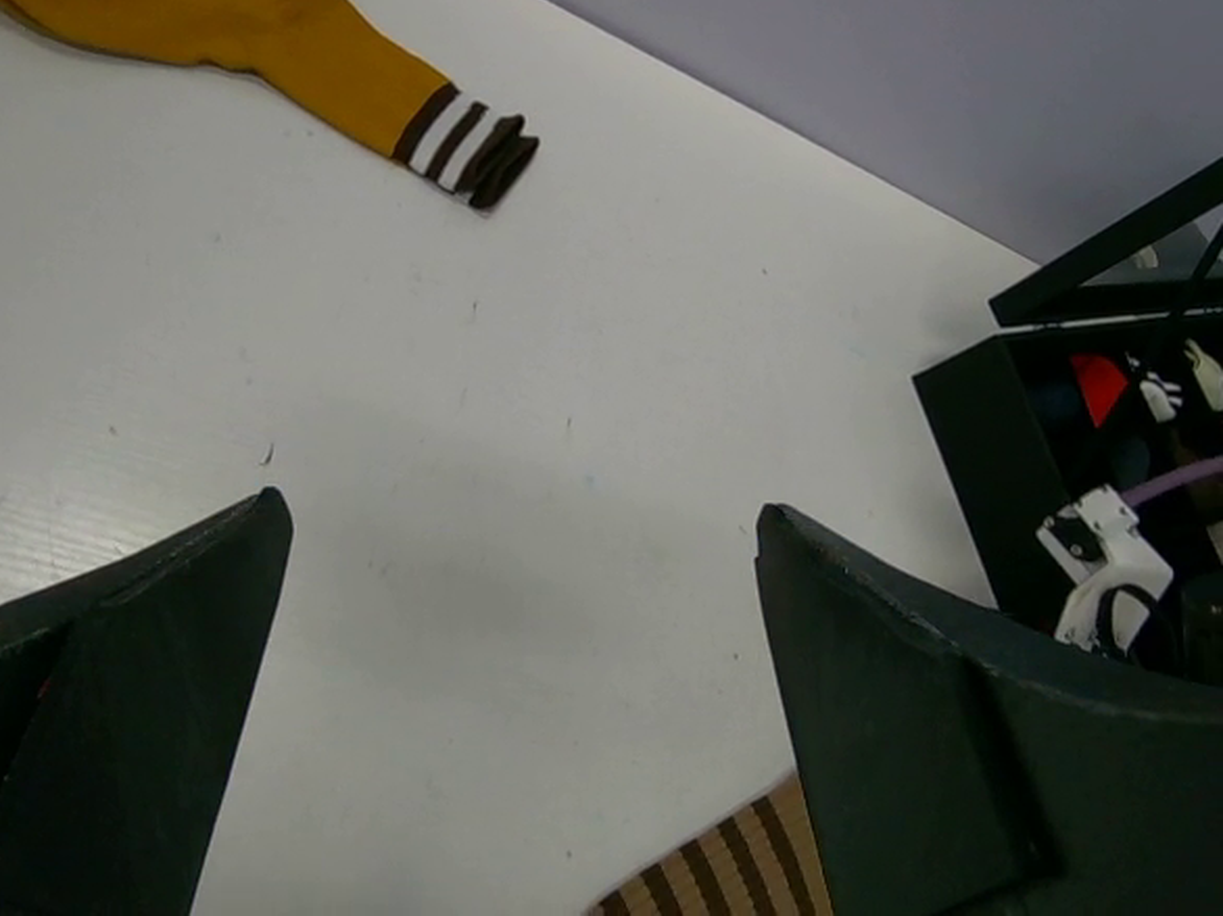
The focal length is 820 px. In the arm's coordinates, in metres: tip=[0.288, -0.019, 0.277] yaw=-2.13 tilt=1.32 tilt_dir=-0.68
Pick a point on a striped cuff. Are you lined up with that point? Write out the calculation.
Striped cuff: at (468, 149)
Going straight down, the gripper lands at: (298, 671)
Gap right in the picture: about 0.057 m
Gap up in the picture: about 0.311 m
Picture right, in the arm's axes = (cos(yaw), sin(yaw)) = (cos(-2.13), sin(-2.13)) = (-0.531, -0.848)
Picture up, in the arm's axes = (-sin(yaw), cos(yaw)) = (0.848, -0.531)
Move = gap right * picture right + gap up * picture up = 0.057 * (-0.531, -0.848) + 0.311 * (0.848, -0.531) = (0.233, -0.213) m
Goal = tip + move = (0.288, -0.019) + (0.233, -0.213) = (0.521, -0.232) m
Length of the move = sqrt(0.233^2 + (-0.213)^2) = 0.316 m
Lined up (within 0.02 m)? 0.316 >= 0.02, so no
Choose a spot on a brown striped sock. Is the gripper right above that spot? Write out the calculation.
Brown striped sock: at (756, 862)
Going straight down, the gripper lands at: (298, 671)
Gap right in the picture: about 0.242 m
Gap up in the picture: about -0.083 m
Picture right, in the arm's axes = (cos(yaw), sin(yaw)) = (cos(-2.13), sin(-2.13)) = (-0.531, -0.848)
Picture up, in the arm's axes = (-sin(yaw), cos(yaw)) = (0.848, -0.531)
Move = gap right * picture right + gap up * picture up = 0.242 * (-0.531, -0.848) + (-0.083) * (0.848, -0.531) = (-0.199, -0.161) m
Goal = tip + move = (0.288, -0.019) + (-0.199, -0.161) = (0.089, -0.180) m
Length of the move = sqrt((-0.199)^2 + (-0.161)^2) = 0.256 m
Lined up (within 0.02 m)? 0.256 >= 0.02, so no
